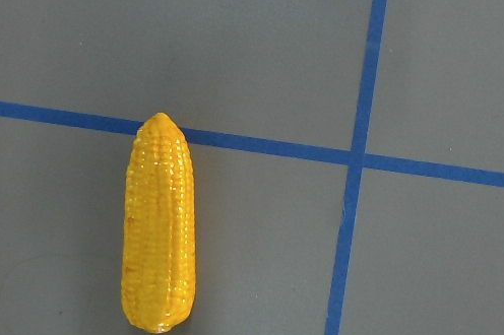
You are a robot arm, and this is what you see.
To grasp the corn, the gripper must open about 4.3cm.
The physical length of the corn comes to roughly 13.4cm.
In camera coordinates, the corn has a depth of 28.3cm.
